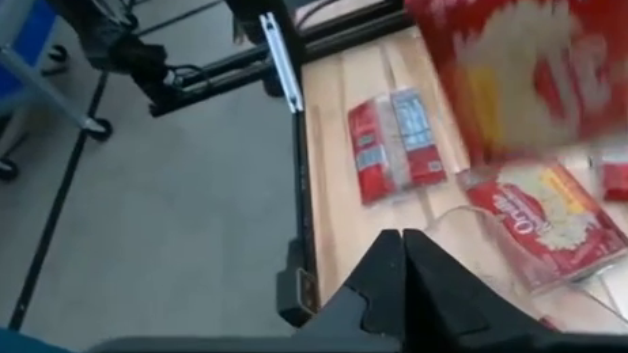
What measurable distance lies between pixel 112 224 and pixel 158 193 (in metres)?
0.244

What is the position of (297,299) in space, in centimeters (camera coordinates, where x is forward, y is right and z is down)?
(43.2, -1.5, 12.0)

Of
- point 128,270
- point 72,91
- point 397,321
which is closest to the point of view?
point 397,321

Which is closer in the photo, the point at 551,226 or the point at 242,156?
the point at 551,226

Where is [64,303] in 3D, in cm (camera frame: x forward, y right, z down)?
(187.1, -100.4, 51.5)

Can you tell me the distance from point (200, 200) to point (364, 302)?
193.3 centimetres

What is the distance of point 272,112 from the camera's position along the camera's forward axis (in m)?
2.121

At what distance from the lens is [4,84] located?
226.3 centimetres

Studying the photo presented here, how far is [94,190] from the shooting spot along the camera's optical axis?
89.21 inches

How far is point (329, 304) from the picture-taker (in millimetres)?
67

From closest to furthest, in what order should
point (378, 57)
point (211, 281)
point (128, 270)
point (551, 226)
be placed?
point (551, 226) < point (378, 57) < point (211, 281) < point (128, 270)

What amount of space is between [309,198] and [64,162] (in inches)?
94.02

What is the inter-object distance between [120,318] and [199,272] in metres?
0.338

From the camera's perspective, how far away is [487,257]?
0.430m

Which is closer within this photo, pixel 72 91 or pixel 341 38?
pixel 341 38

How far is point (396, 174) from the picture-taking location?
0.525 metres

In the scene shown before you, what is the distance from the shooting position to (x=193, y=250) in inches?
69.99

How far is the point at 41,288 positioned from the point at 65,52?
6.549 ft

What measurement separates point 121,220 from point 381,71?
1731 mm

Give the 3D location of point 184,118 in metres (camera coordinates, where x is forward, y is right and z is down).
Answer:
(2.357, -0.669, -0.301)

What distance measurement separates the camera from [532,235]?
0.422 meters

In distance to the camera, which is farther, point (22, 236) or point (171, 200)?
point (22, 236)

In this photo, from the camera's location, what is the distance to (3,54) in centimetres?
204.1
